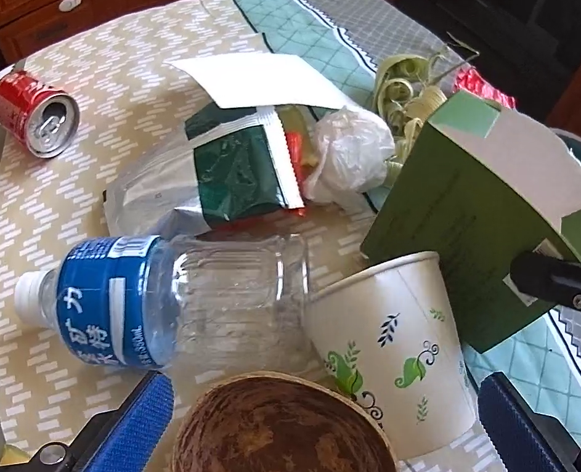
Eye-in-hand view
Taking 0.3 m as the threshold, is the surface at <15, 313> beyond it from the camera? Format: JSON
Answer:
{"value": false}
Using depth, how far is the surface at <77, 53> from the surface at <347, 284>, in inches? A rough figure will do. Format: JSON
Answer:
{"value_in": 16}
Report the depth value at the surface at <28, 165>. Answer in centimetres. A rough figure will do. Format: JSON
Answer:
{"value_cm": 26}
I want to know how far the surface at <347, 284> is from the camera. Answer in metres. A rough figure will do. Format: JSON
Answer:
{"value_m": 0.15}
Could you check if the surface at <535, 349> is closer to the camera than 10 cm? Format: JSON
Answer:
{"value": false}
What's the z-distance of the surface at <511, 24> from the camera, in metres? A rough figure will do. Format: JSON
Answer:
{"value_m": 0.65}
